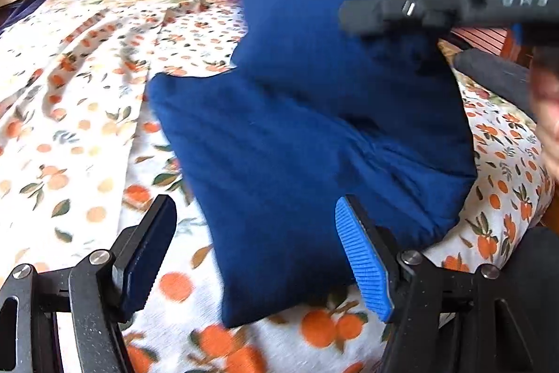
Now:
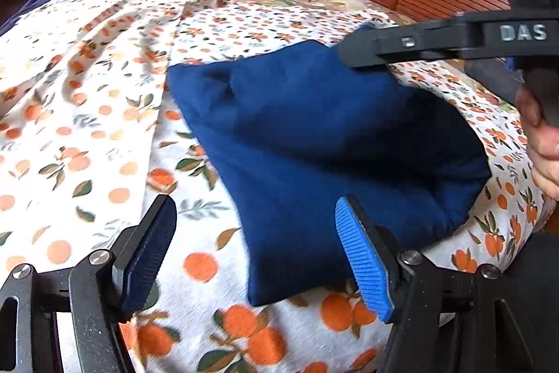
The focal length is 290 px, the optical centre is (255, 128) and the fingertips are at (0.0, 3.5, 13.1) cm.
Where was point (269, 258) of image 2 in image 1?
[244, 277]
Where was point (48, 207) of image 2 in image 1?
[28, 228]
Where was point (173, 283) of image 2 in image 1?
[149, 304]
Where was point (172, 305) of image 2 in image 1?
[147, 326]
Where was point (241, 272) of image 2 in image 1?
[216, 292]
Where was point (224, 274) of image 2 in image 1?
[199, 294]
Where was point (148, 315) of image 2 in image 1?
[125, 336]
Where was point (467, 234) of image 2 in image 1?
[458, 238]
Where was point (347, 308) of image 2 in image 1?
[329, 324]
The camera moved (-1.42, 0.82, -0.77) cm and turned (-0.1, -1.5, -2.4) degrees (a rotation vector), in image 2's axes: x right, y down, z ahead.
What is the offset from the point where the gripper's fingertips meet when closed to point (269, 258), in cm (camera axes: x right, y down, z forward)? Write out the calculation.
In image 1: (244, 277)
Lens distortion: too large to triangulate
Estimated depth ~ 14.0 cm
Right of the camera ~ 0.7 cm
Down from the camera ~ 6.7 cm
From the fingertips = (right, down, depth) - fingertips = (0.7, 6.7, 14.0) - (0.0, 3.5, 13.1) = (0.7, 3.2, 0.9) cm
Between the fingers? no
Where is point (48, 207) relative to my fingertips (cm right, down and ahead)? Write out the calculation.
In image 1: (28, 228)
Lens distortion: too large to triangulate
Estimated depth ~ 17.3 cm
Right of the camera ~ -15.7 cm
Down from the camera ~ 6.0 cm
From the fingertips = (right, down, depth) - fingertips = (-15.7, 6.0, 17.3) - (0.0, 3.5, 13.1) = (-15.7, 2.5, 4.2) cm
Between the fingers? no
